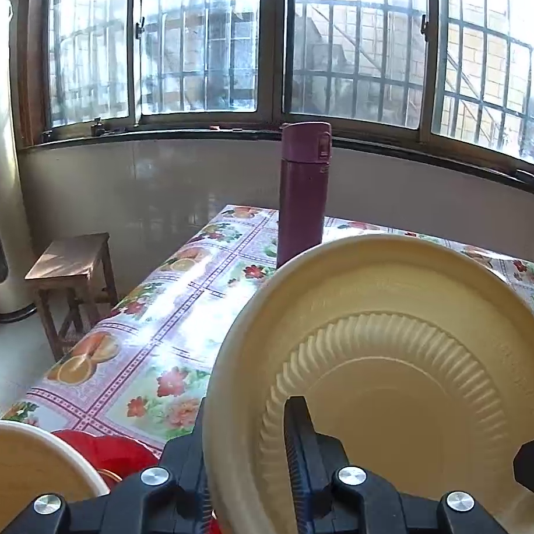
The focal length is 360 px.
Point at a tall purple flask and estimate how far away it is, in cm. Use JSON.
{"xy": [306, 143], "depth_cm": 38.9}
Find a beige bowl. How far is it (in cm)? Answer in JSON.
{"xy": [413, 356], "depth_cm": 14.2}
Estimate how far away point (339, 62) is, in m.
1.185
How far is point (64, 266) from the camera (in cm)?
116.3
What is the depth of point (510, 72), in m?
0.953
